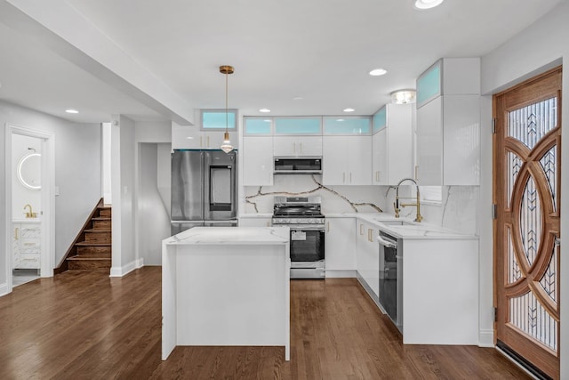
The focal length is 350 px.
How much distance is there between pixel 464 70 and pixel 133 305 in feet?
13.3

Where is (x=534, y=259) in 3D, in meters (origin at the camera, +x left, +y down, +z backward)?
(-1.75, 0.48, -2.45)

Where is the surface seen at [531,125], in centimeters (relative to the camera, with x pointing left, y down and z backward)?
(-177, -46, -251)

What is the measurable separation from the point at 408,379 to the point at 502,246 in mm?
1302

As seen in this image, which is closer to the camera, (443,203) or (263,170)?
(443,203)

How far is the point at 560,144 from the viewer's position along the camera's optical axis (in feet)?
7.17

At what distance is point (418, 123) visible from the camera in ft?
11.3

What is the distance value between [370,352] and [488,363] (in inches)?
33.9

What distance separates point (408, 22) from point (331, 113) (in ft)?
9.23

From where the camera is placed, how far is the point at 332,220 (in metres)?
5.01

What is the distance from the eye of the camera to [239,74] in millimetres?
3391

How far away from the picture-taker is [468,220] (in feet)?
9.99

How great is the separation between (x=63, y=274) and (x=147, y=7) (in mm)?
4777

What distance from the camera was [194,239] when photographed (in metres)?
2.82

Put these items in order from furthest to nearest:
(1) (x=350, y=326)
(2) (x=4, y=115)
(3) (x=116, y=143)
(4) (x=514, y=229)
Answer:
(3) (x=116, y=143)
(2) (x=4, y=115)
(1) (x=350, y=326)
(4) (x=514, y=229)

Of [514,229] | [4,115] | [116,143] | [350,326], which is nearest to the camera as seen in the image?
[514,229]

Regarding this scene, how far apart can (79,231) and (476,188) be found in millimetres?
5961

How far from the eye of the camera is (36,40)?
6.84 ft

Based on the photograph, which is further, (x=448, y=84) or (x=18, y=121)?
(x=18, y=121)

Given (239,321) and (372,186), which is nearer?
(239,321)

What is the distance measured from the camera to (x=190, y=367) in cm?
258

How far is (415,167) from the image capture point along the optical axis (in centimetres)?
418

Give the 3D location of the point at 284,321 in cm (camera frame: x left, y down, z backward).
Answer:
(0, 109, -290)
